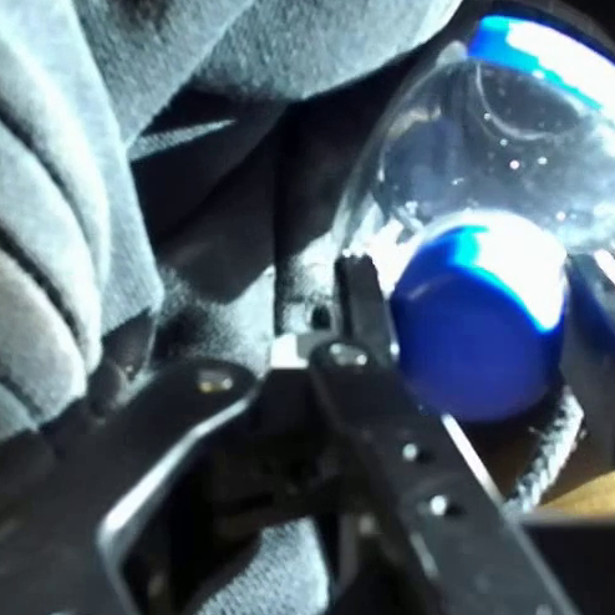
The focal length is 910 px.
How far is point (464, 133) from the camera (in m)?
0.19
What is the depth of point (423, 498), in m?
0.09
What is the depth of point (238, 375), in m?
0.12
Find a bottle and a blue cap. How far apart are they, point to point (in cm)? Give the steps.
Bottle: at (512, 173), depth ~ 18.9 cm
Blue cap: at (479, 291), depth ~ 15.1 cm
Gap across the image ~ 2.6 cm
Depth gap = 18.9 - 15.1 = 3.8 cm
Distance = sqrt(gap across the image**2 + depth gap**2) = sqrt(2.6**2 + 3.8**2) = 4.6 cm
